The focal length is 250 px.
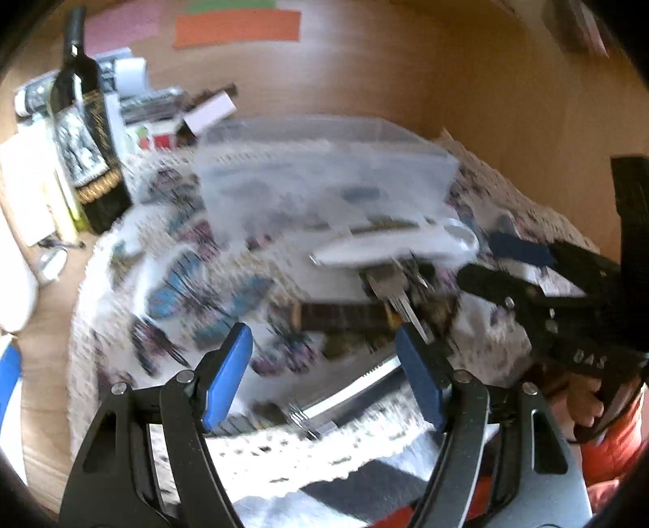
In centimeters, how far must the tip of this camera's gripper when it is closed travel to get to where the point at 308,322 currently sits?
2.0

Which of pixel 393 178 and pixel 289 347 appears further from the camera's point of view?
pixel 393 178

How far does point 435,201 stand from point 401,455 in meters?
0.255

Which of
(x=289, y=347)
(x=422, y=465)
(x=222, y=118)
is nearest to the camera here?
(x=422, y=465)

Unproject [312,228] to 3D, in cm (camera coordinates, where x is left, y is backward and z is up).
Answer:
(1.1, -22.5, 3.0)

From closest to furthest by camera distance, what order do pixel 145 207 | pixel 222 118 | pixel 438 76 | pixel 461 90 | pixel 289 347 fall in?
1. pixel 289 347
2. pixel 145 207
3. pixel 222 118
4. pixel 461 90
5. pixel 438 76

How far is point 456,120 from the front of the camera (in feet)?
1.322

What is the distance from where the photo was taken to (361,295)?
176 millimetres

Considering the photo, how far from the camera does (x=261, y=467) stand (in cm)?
8.7

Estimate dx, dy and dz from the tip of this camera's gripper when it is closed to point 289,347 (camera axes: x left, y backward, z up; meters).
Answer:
(0.021, -0.011, -0.016)

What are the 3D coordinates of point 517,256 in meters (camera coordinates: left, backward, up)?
(-0.148, -0.150, 0.005)

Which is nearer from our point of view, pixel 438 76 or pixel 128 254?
pixel 128 254

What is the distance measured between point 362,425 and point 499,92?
0.517 meters

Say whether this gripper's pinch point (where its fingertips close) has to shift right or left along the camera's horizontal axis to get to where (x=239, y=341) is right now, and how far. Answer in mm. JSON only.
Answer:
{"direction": "left", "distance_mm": 36}

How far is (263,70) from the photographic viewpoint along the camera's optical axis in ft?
1.028

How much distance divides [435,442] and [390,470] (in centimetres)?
3.0

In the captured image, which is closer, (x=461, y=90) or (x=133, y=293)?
(x=133, y=293)

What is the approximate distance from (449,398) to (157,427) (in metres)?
0.137

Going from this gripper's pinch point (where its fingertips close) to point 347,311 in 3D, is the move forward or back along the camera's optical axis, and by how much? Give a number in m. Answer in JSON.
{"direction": "forward", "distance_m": 0.022}

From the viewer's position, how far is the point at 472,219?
27.9 cm

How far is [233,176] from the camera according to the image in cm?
16.1

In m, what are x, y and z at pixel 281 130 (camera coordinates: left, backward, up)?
(0.058, -0.298, 0.176)

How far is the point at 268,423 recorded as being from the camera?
0.345ft

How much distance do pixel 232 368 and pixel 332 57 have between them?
47.8cm

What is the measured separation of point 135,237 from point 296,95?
348 millimetres

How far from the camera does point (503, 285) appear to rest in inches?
4.22

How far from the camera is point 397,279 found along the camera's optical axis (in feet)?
0.528
